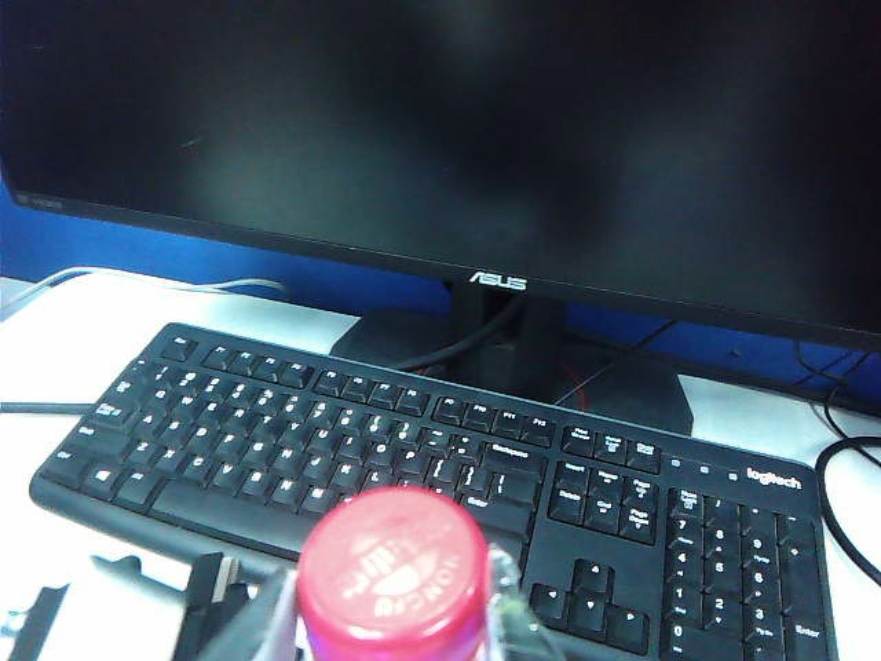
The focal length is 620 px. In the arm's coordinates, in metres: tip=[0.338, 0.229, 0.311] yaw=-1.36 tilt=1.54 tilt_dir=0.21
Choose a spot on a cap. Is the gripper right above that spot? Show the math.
Cap: at (395, 558)
Spot straight below the gripper: (390, 573)
Gap right in the image ≈ 0.000 m
Gap up in the image ≈ 0.002 m
Image right, in the arm's axes = (cos(yaw), sin(yaw)) = (cos(-1.36), sin(-1.36)) = (0.209, -0.978)
Image up, in the arm's axes = (-sin(yaw), cos(yaw)) = (0.978, 0.209)
Move = gap right · image right + gap up · image up = 0.000 · (0.209, -0.978) + 0.002 · (0.978, 0.209) = (0.002, 0.000) m
Target = tip + move = (0.338, 0.229) + (0.002, 0.000) = (0.340, 0.229) m
Length of the move = √(0.002² + 0.000²) = 0.002 m
Lined up (within 0.02 m)? 0.002 < 0.02, so yes
